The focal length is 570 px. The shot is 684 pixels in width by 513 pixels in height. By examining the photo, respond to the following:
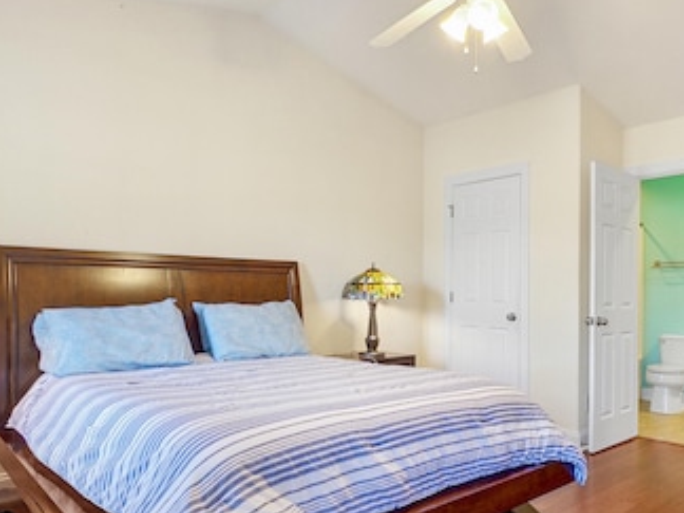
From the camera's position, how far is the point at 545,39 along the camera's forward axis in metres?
3.56

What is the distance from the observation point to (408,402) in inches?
82.5

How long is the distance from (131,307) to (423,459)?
217 cm

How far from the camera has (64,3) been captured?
3.62 meters

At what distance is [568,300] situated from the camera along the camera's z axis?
12.3 ft

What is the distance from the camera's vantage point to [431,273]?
4.90 metres

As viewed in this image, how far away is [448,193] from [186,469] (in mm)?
3651

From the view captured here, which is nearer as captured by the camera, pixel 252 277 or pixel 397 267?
pixel 252 277

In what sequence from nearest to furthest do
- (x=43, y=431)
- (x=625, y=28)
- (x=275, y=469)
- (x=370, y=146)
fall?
1. (x=275, y=469)
2. (x=43, y=431)
3. (x=625, y=28)
4. (x=370, y=146)

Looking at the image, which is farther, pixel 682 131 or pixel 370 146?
pixel 370 146

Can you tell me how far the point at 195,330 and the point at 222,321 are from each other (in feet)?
0.92

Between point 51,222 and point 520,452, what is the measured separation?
284cm

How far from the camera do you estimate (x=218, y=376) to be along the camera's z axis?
2.79 m

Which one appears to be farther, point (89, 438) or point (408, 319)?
point (408, 319)

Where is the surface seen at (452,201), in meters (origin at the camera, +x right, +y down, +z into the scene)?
(0.97, -0.45, 4.76)

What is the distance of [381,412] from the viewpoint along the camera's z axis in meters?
1.97

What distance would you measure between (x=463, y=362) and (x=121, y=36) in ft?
10.7

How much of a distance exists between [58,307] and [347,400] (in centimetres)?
202

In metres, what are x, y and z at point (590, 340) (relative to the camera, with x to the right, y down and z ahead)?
(1.71, 0.58, 3.64)

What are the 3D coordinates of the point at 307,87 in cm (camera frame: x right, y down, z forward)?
(-21, -123, 444)

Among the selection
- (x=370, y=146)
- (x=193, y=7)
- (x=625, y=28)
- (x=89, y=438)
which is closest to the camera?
(x=89, y=438)

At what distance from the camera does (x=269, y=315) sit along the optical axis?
3715 mm

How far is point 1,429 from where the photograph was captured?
10.4 feet
